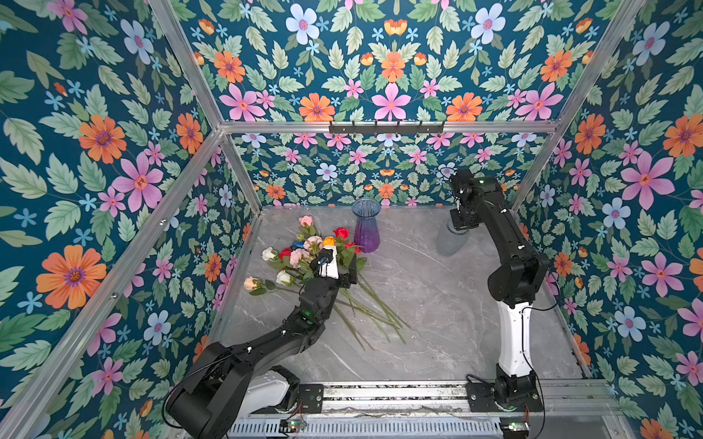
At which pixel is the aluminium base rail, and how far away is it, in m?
(387, 410), 0.737 m
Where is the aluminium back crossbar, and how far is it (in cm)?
(389, 128), 93.2 cm
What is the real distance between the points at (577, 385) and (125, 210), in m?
1.278
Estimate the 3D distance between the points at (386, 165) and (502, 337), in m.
0.733
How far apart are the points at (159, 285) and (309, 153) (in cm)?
64.1
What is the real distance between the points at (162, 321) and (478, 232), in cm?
112.1
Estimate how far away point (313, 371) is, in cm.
80.4
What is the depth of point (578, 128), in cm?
88.4
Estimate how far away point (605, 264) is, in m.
0.789
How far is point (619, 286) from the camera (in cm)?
74.4
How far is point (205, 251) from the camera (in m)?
0.913
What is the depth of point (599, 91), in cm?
80.8
